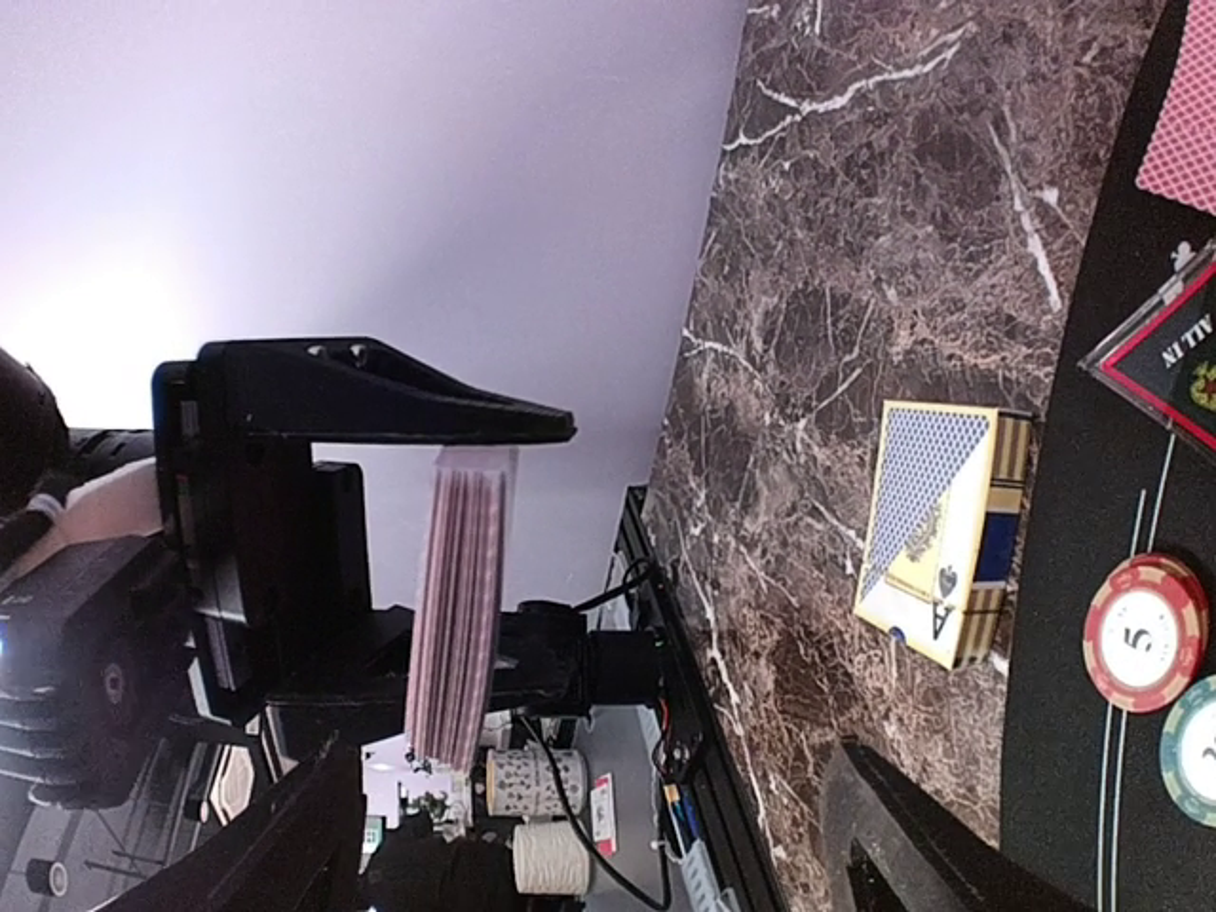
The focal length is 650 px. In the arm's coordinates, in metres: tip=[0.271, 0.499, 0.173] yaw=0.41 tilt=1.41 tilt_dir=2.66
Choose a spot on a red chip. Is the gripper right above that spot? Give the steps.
Red chip: at (1146, 622)
Going straight down, the gripper lands at: (592, 787)
Error right in the image ≈ 0.011 m
Error up in the image ≈ 0.019 m
Image right, in the arm's axes = (cos(yaw), sin(yaw)) = (cos(0.41), sin(0.41)) = (0.917, 0.399)
Image up, in the arm's axes = (-sin(yaw), cos(yaw)) = (-0.399, 0.917)
Move = error right × image right + error up × image up = 0.011 × (0.917, 0.399) + 0.019 × (-0.399, 0.917) = (0.003, 0.022) m
Target = tip + move = (0.271, 0.499) + (0.003, 0.022) = (0.274, 0.521) m
Length of the move = √(0.003² + 0.022²) = 0.022 m
Lined up (within 0.02 m)? 0.022 ≥ 0.02, so no
